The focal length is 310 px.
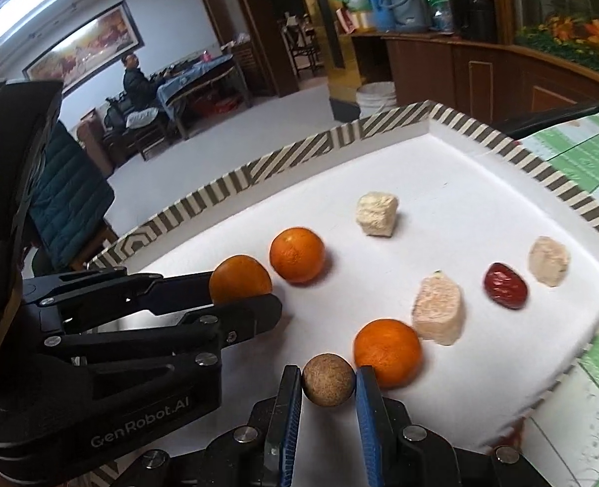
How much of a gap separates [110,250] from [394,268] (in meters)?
0.206

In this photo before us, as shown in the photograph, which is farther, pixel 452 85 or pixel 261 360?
pixel 452 85

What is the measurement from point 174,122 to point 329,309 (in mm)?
3751

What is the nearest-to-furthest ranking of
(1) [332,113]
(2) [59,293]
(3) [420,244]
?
(2) [59,293], (3) [420,244], (1) [332,113]

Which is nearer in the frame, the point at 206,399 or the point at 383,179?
the point at 206,399

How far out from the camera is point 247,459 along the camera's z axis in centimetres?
6.3

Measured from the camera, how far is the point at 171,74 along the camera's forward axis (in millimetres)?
3347

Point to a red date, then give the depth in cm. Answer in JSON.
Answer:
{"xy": [505, 286], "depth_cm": 13.0}

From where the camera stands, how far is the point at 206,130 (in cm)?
330.9

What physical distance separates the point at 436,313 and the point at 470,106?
1447 mm

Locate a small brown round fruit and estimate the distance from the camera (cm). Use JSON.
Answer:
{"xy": [329, 380], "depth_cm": 10.5}

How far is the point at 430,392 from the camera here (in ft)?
0.388

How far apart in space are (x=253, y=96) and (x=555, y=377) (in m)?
4.141

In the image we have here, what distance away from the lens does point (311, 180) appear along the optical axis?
0.826 feet

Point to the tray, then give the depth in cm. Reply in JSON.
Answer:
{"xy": [469, 185], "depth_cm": 21.0}

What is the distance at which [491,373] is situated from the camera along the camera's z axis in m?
0.114

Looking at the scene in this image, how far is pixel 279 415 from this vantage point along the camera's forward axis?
0.260 feet

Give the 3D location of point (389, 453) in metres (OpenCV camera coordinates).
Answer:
(0.022, 0.052, 0.061)

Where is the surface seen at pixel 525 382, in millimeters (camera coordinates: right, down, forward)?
(109, 62, 105)

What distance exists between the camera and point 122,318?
0.202m
